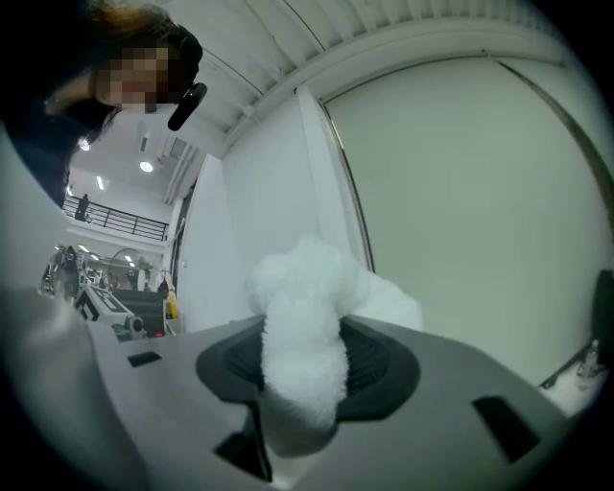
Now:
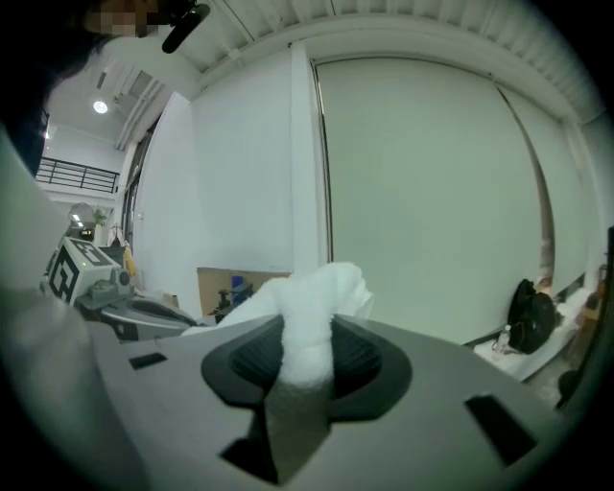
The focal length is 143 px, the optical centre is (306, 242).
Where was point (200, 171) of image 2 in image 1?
[232, 223]
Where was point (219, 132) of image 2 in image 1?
[245, 185]
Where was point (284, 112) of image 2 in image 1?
[302, 154]
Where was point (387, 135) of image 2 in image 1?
[415, 151]
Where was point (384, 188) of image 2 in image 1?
[429, 212]
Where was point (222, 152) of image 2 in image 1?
[249, 204]
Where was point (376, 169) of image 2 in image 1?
[414, 191]
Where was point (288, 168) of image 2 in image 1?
[314, 211]
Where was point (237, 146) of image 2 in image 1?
[262, 195]
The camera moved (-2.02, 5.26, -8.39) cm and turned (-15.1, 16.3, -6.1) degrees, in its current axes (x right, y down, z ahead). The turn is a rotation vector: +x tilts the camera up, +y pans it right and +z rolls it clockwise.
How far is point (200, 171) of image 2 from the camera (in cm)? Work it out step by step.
Same point in image 1: (232, 223)
Lens distortion: too large to triangulate
Depth by eye: about 74.1 cm
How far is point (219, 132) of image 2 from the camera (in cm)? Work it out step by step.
Same point in image 1: (245, 185)
Lens distortion: too large to triangulate
Depth by eye: about 71.1 cm
